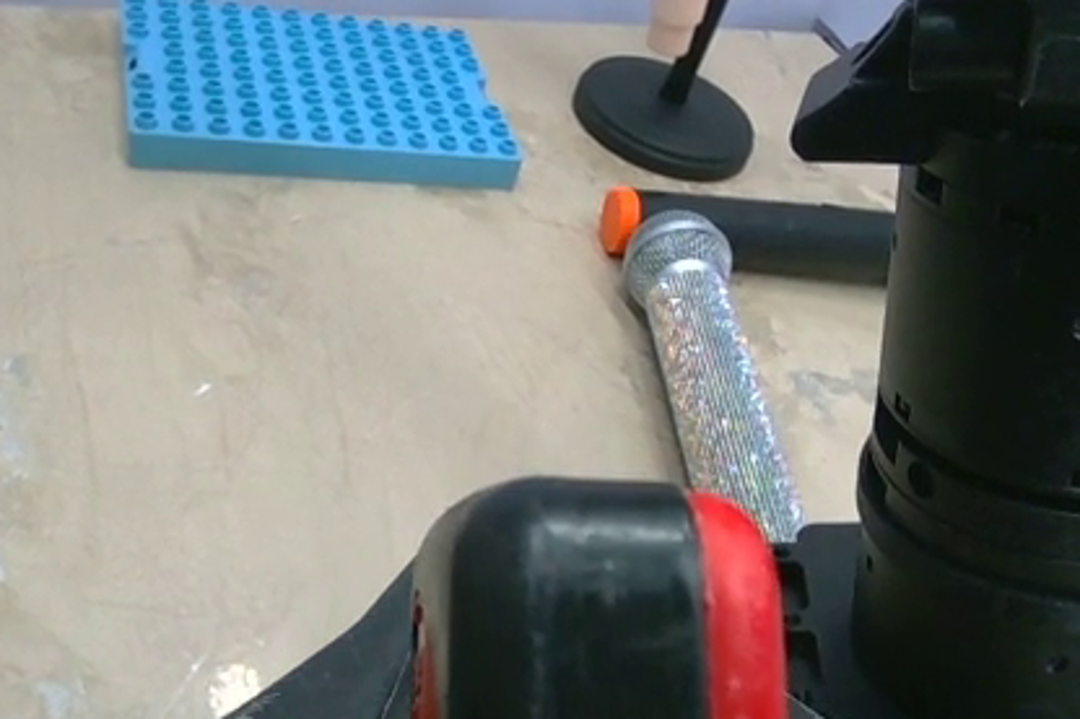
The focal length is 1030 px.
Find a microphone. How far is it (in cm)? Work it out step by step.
Position in the image: (715, 390)
Endpoints: (665, 395), (755, 369)
Apparent size = √((755 − 665)² + (395 − 369)²) = 94 px
Physical size ≈ 3.9 cm
Depth = focal length × physical size / apparent size = 1030 × 3.9 / 94 = 42.7 cm
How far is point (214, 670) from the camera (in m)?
0.318
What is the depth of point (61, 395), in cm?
37.0
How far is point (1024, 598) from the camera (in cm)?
15.2
